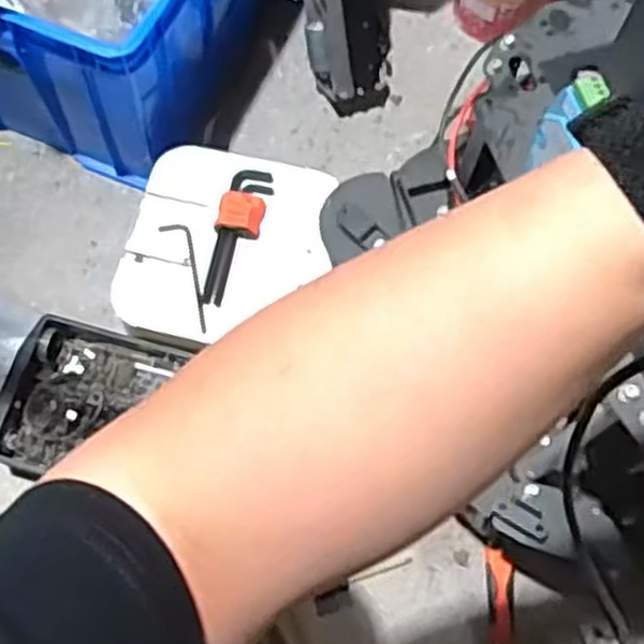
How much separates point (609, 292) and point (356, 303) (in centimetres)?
7.5

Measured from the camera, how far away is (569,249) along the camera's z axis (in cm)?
26.0

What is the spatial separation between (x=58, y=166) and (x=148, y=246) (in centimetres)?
25.1

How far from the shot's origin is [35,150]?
3.727 feet

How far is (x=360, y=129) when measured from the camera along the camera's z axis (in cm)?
116.9

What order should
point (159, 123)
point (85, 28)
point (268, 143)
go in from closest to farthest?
point (85, 28) → point (159, 123) → point (268, 143)

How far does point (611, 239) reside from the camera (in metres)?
0.26

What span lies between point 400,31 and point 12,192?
601 mm

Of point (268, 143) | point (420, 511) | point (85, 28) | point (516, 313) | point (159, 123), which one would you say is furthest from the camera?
point (268, 143)

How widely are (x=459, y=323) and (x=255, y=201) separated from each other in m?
0.74

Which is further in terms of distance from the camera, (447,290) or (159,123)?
(159,123)

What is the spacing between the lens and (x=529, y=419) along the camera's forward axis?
11.10 inches

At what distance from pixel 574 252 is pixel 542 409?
2.09 inches

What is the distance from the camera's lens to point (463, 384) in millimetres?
265

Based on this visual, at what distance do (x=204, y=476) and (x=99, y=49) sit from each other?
29.18 inches

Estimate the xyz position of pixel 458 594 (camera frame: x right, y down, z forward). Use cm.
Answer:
(14.1, 28.3, 96.3)

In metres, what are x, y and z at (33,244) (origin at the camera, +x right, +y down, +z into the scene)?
(-0.378, -0.102, 1.087)

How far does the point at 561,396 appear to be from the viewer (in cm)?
28.2

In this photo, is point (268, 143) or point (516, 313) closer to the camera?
point (516, 313)

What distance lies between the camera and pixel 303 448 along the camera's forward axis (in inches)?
10.72

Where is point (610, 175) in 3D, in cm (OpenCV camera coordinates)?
(8.5, -4.4, 25.9)

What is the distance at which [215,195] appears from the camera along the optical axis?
3.318 ft
